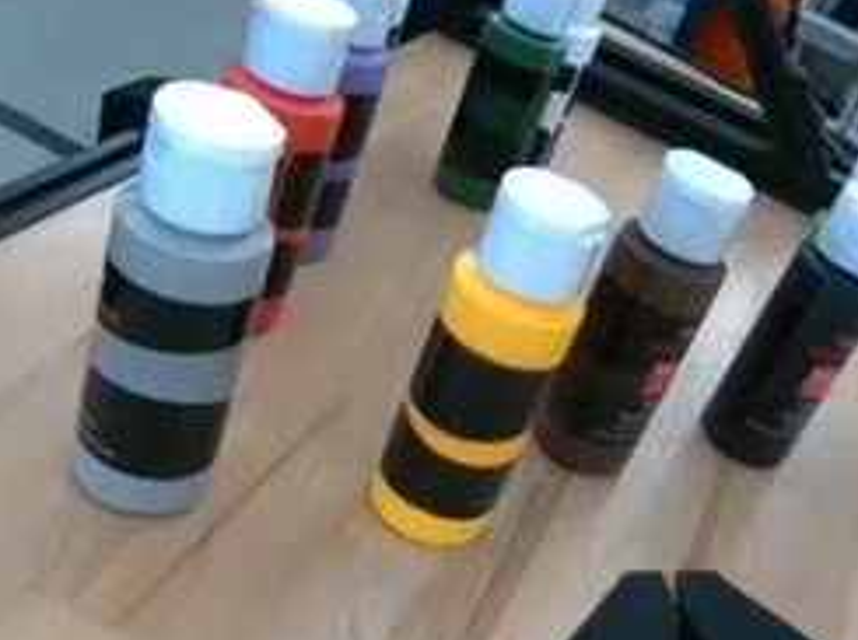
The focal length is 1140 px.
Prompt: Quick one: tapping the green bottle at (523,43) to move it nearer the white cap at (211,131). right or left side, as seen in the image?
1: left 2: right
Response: 2: right

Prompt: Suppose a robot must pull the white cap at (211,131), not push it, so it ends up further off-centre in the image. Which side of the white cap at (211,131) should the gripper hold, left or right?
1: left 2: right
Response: 1: left

